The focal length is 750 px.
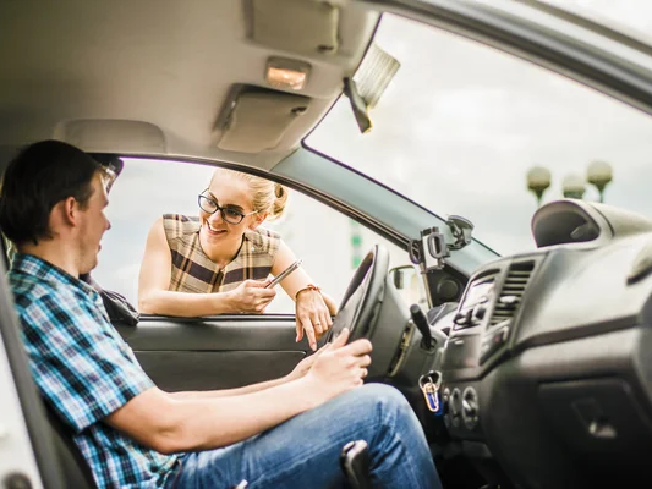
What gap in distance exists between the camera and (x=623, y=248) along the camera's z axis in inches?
53.0

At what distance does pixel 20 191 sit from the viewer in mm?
1480

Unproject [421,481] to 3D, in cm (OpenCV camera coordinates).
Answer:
(19, 47, 150)

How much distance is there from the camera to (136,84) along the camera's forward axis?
2042 mm

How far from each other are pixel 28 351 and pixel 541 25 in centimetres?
99

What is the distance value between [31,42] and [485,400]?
1.33m

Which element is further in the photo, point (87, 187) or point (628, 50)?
point (87, 187)

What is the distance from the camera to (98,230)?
60.4 inches

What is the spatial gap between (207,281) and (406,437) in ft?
4.58

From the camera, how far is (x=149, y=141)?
2404mm

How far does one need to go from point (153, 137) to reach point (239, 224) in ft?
1.53

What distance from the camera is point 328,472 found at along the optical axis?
1.49 metres

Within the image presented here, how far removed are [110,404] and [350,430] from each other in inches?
18.5

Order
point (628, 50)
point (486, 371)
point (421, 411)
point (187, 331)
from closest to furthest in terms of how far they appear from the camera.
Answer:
point (628, 50), point (486, 371), point (421, 411), point (187, 331)

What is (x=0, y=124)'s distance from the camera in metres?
2.11

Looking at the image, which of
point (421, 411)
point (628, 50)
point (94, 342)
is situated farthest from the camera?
point (421, 411)

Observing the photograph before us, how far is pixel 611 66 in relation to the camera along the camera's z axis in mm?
1098

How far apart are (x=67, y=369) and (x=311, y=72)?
99 centimetres

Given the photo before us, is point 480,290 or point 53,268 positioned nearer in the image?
point 53,268

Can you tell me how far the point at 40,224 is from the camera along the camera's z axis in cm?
146

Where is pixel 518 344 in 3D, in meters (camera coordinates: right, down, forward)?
(0.38, 0.20, 1.48)

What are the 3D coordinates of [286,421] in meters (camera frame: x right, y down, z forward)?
(-0.08, 0.36, 1.54)

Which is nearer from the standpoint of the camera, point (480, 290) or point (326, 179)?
point (480, 290)
